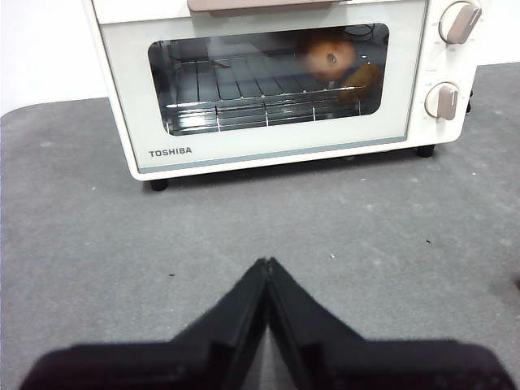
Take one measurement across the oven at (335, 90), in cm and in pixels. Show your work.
Real size: about 35.3 cm
Opposite edges: (108, 90), (470, 90)
Size in the image = 470 - 108 = 362 px
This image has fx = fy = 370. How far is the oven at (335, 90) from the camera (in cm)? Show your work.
Distance from the camera = focal length * real size / size in the image = 370 * 35.3 / 362 = 36.1 cm
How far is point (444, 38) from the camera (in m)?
0.348
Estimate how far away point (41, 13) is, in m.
0.612
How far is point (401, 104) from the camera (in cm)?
38.3
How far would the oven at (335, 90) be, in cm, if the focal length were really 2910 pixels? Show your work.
Distance from the camera = focal length * real size / size in the image = 2910 * 35.3 / 362 = 283.8 cm
